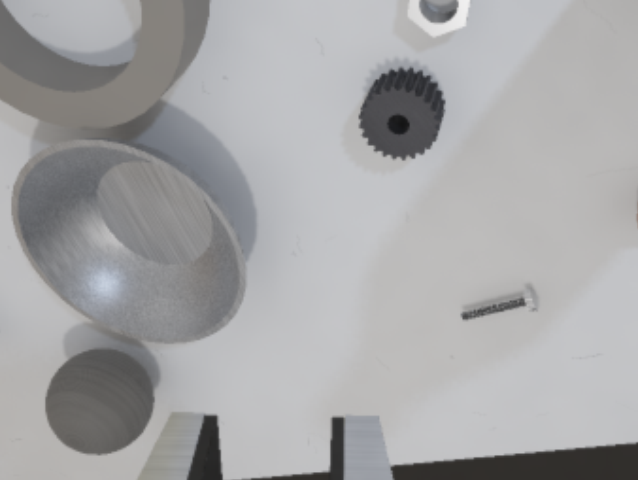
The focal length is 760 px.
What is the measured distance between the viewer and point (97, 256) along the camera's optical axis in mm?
356

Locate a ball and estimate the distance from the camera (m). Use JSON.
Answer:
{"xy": [99, 401], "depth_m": 0.371}

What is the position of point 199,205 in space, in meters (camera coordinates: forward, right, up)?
(0.331, -0.052, 0.015)

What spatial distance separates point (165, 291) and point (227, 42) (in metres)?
0.127

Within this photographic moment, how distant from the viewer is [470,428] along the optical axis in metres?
0.376

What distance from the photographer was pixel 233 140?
12.26 inches

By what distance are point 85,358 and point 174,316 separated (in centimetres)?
6.6

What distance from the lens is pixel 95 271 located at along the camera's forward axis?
356mm

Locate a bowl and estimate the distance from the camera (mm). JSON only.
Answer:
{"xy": [131, 239], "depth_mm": 354}

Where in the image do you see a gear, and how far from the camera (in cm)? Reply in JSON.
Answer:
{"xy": [408, 101], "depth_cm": 26.2}

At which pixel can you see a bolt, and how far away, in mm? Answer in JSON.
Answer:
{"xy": [525, 301], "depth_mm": 310}

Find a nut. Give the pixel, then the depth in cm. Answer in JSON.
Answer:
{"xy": [433, 17], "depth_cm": 25.4}

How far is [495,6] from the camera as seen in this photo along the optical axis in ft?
0.827

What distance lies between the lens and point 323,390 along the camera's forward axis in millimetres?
388

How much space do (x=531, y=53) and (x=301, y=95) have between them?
0.282 feet

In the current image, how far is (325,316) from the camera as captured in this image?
35.7 centimetres

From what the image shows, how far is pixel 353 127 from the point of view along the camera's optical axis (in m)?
0.293

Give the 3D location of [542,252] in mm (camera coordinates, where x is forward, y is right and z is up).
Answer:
(304, 90, -5)
